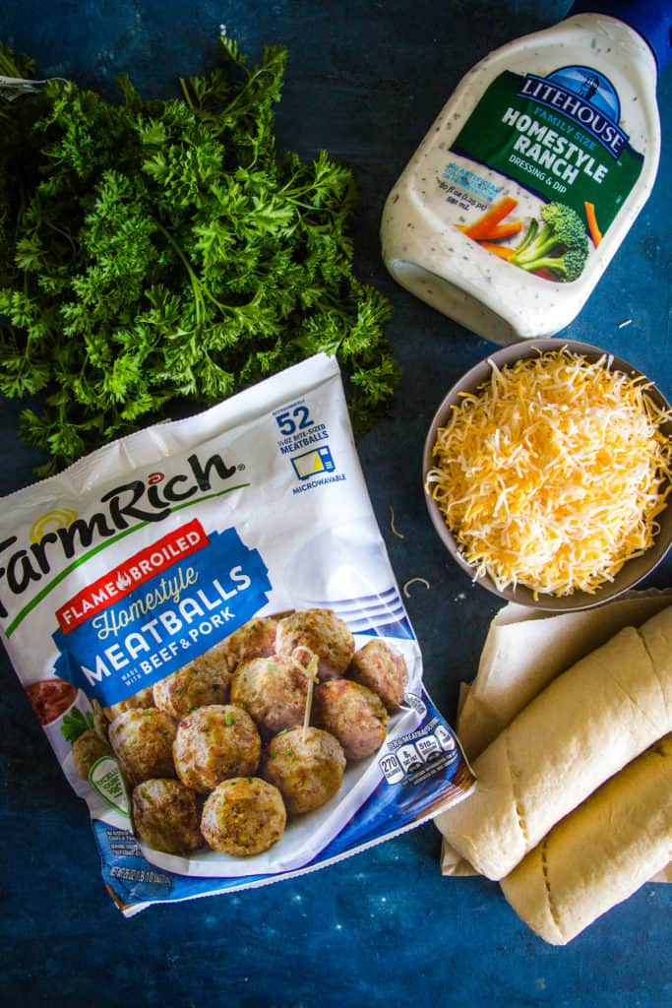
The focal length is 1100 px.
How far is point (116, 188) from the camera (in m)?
0.501
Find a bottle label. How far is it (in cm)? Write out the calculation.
Position in the image: (542, 168)
Edges: (516, 265), (573, 66)
Span in pixels = sqrt((573 - 516)**2 + (265 - 66)**2) = 207 px
Actual span ~ 10.3 cm
Depth = focal length * actual span / span in pixels = 1100 * 10.3 / 207 = 54.7 cm
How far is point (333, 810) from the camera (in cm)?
53.5
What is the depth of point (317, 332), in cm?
56.2
